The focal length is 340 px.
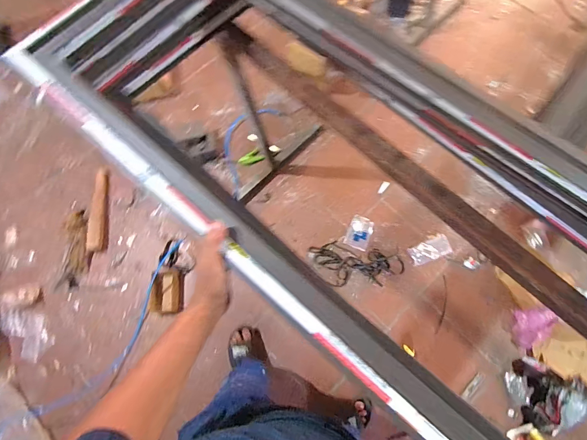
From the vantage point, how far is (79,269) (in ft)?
5.101

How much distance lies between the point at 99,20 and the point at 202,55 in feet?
4.036

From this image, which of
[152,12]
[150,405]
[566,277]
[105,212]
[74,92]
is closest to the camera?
[150,405]

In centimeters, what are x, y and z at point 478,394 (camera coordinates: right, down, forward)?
(72.2, 67.7, 124.8)

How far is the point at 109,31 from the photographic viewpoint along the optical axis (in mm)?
698

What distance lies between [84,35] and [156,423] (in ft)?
2.237

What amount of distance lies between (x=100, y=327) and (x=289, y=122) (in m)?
1.238

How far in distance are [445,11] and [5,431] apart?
2.674 meters

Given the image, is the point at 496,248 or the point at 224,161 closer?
the point at 496,248

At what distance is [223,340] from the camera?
4.763ft

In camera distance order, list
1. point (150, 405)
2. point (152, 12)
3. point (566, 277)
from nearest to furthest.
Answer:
point (150, 405), point (152, 12), point (566, 277)

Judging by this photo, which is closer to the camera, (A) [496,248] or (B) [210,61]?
(A) [496,248]

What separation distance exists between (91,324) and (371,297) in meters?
1.175

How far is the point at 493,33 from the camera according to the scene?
1710 mm

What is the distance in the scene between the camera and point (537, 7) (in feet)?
5.465

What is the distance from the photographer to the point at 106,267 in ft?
5.115

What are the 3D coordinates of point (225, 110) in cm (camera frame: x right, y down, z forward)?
(-34.9, -57.3, 182.4)

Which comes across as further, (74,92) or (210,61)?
(210,61)

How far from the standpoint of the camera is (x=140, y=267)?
155.7cm

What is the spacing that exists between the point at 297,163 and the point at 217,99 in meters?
0.557

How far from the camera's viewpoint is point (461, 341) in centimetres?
129.3

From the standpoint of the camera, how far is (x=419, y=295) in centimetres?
137.5

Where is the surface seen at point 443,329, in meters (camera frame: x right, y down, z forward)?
(0.612, 0.447, 1.322)
